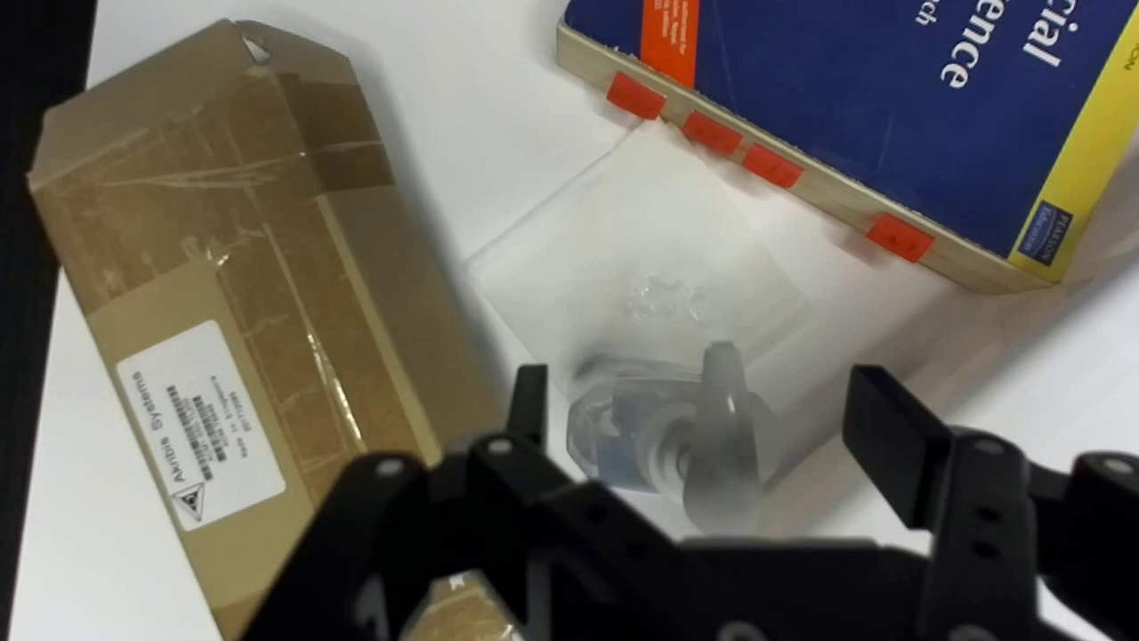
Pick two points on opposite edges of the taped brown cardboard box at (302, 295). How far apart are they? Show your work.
True size ≈ 13.8 cm
Edges: (114, 380), (425, 241)
Apparent size = √((425 − 114)² + (380 − 241)²) = 341 px
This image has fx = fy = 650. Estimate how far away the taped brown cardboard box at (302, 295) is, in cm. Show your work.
Distance from the camera = focal length × true size ÷ apparent size = 650 × 13.8 ÷ 341 = 26.3 cm
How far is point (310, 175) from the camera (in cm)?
25.6
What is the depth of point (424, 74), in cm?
32.0
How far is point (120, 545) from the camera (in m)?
0.31
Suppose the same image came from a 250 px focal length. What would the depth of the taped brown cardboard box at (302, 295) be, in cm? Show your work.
Distance from the camera = focal length × true size ÷ apparent size = 250 × 13.8 ÷ 341 = 10.1 cm
